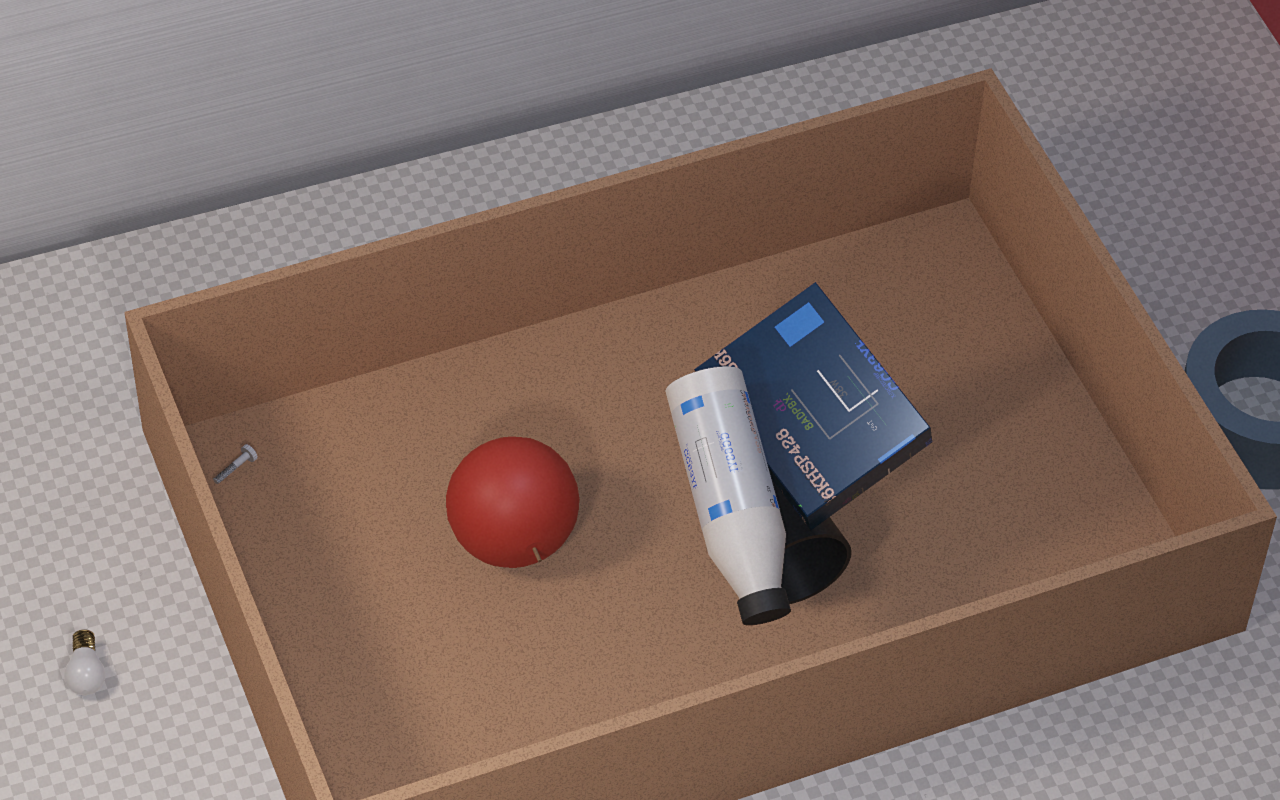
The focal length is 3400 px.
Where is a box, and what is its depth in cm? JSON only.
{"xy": [822, 405], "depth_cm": 208.2}
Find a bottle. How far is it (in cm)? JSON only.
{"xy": [732, 488], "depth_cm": 202.5}
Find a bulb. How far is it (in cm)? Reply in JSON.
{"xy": [84, 665], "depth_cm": 207.6}
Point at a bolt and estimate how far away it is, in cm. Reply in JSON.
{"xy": [235, 464], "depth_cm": 219.2}
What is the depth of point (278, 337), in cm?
219.0
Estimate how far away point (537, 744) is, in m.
1.93
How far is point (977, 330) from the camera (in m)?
2.28
